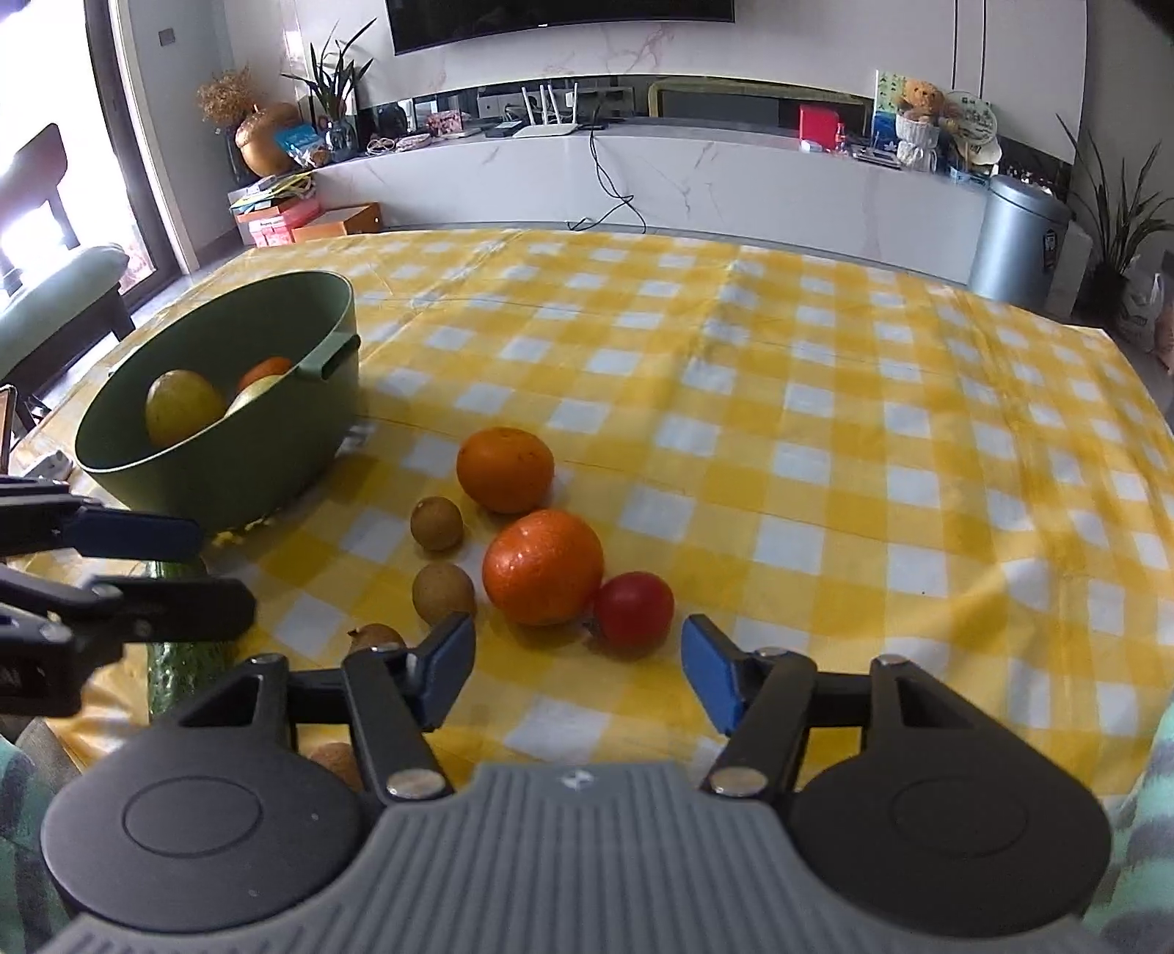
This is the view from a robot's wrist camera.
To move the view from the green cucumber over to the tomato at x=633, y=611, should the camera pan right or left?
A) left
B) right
B) right
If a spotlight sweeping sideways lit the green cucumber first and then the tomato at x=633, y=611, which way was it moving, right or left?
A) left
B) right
B) right
